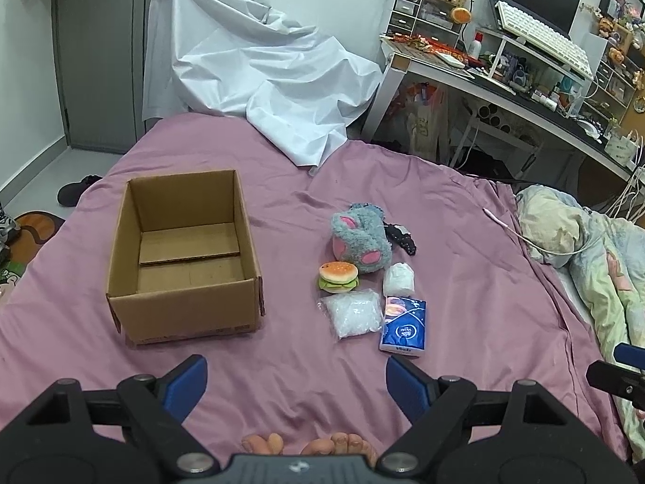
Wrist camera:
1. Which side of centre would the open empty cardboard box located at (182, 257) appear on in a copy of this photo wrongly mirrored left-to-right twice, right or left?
Left
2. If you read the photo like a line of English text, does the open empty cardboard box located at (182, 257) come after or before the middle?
Before
